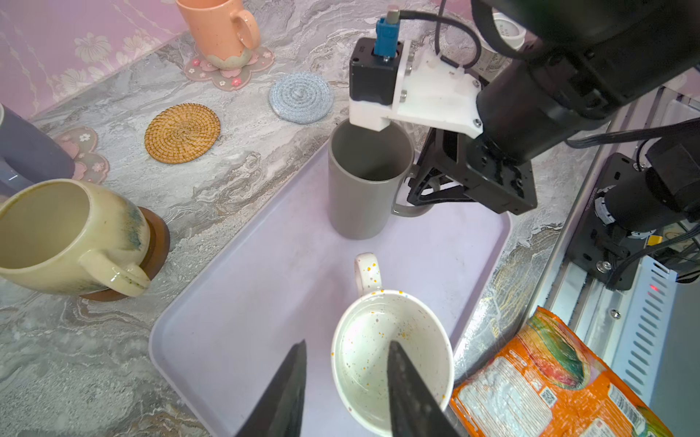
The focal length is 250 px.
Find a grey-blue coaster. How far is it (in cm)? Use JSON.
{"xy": [300, 94], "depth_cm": 40.7}
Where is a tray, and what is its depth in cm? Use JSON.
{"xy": [271, 295], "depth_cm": 28.4}
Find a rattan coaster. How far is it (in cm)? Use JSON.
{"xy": [183, 131], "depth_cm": 37.2}
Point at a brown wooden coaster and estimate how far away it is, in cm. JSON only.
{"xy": [159, 243], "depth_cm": 29.7}
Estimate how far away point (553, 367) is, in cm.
23.6
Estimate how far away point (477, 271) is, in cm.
30.1
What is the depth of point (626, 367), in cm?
26.4
